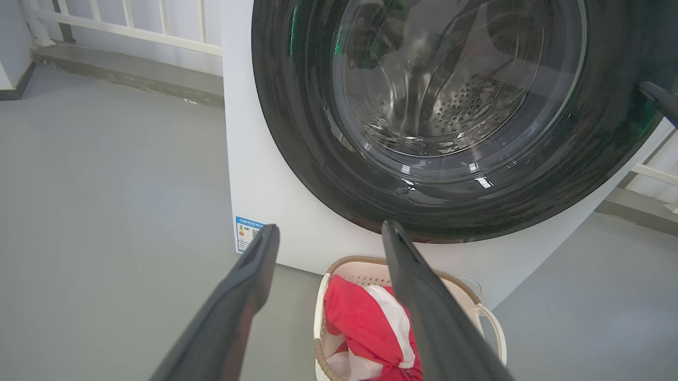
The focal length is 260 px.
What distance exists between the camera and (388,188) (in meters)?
0.391

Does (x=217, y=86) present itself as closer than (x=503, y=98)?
No

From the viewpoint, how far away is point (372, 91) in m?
0.355

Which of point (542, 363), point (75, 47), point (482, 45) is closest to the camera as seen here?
point (482, 45)

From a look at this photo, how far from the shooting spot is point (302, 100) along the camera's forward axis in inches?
13.34

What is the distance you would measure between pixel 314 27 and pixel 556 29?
0.861ft

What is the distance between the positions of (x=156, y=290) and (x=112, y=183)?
1.213 feet

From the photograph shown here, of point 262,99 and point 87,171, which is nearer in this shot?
point 262,99

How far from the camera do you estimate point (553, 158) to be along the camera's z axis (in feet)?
1.019

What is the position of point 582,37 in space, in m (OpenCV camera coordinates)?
(0.253, -0.153, 0.253)

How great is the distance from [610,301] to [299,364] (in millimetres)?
846

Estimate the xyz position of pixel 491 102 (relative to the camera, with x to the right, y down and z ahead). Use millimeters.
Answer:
(198, -107, 330)

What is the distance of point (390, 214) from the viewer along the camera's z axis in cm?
39.8

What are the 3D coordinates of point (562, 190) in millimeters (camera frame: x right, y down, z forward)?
(284, 7, 319)

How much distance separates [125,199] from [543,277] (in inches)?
44.11

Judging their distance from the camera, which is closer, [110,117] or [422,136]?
[422,136]

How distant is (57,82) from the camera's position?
1019 millimetres

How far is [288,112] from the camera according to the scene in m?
0.342

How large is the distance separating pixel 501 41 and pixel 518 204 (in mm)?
208

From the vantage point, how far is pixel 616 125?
26.8 centimetres

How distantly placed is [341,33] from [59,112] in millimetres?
1128

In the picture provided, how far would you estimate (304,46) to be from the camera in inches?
12.02

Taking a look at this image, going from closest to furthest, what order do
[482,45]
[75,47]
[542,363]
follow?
[482,45]
[542,363]
[75,47]
